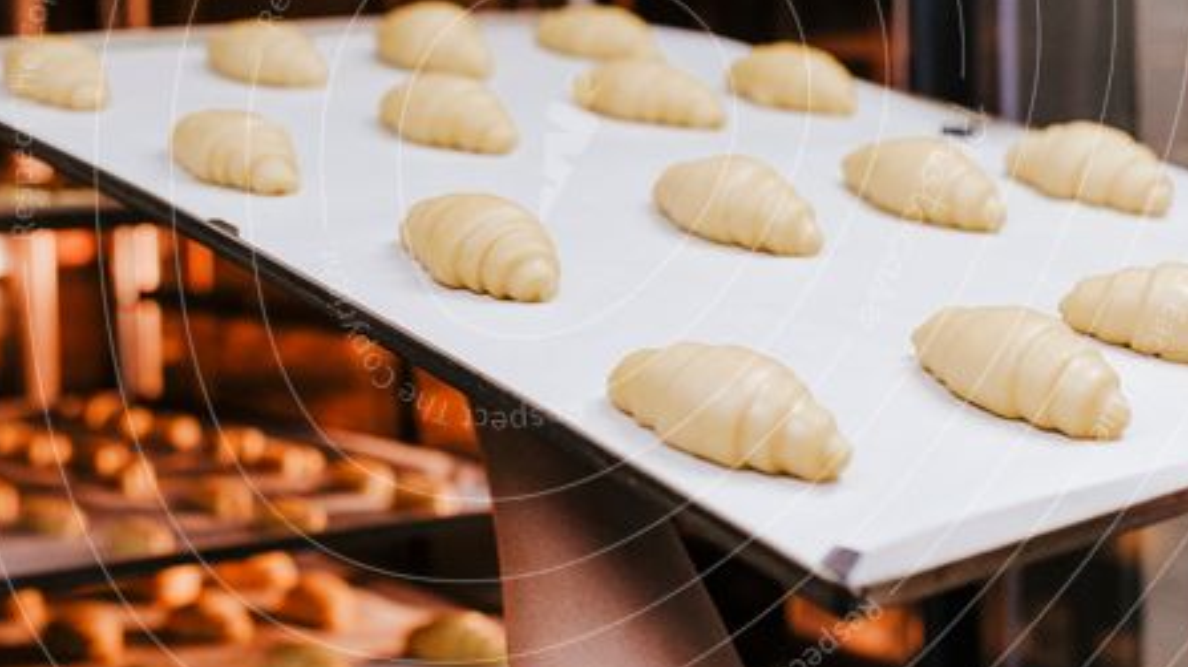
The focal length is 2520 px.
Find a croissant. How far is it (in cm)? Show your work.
Position in the image: (729, 410)
Edges: (615, 368), (851, 450)
Apparent size = sqrt((851 - 615)^2 + (450 - 368)^2) = 250 px
Actual size: about 10.0 cm
Distance = focal length * actual size / apparent size = 2520 * 10.0 / 250 = 100.8 cm
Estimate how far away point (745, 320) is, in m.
1.16
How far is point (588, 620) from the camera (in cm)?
106.0
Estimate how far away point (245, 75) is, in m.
1.41
